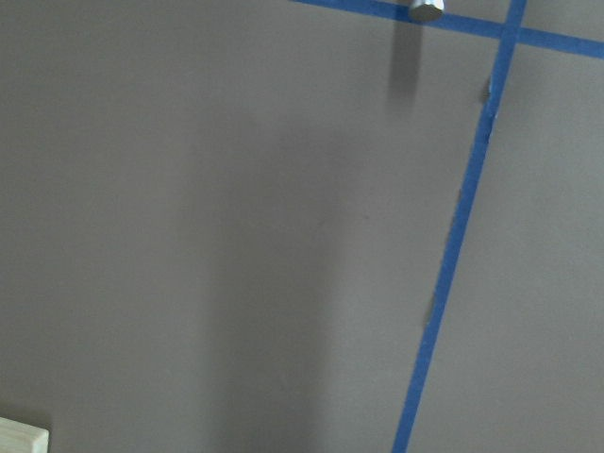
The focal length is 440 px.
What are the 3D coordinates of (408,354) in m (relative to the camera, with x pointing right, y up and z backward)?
(0.075, -0.092, -0.311)

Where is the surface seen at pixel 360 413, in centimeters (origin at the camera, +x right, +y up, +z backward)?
(4.2, -13.8, -32.0)

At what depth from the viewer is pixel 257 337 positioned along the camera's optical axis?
1.069ft

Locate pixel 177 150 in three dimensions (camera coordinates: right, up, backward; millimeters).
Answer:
(-92, 55, -321)

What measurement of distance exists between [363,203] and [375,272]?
50 mm

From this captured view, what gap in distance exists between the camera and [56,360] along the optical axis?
1.153 feet

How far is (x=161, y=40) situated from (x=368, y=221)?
0.20 m

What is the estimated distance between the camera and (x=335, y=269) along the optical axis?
31.3cm

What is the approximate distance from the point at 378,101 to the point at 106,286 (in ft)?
0.81

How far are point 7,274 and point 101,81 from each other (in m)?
0.17

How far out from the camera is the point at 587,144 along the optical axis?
0.28 m

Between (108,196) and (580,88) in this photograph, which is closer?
(580,88)

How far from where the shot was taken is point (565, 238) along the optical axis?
0.29 metres

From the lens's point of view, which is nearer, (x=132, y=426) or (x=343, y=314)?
(x=343, y=314)

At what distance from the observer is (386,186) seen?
0.994 feet

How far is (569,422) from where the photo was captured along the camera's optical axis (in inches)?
11.86

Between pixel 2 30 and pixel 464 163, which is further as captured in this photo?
pixel 2 30

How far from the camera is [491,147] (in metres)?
0.29

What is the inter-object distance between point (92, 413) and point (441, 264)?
0.30 meters

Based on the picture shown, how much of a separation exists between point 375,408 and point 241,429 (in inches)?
4.09

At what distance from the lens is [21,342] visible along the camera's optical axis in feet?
1.16
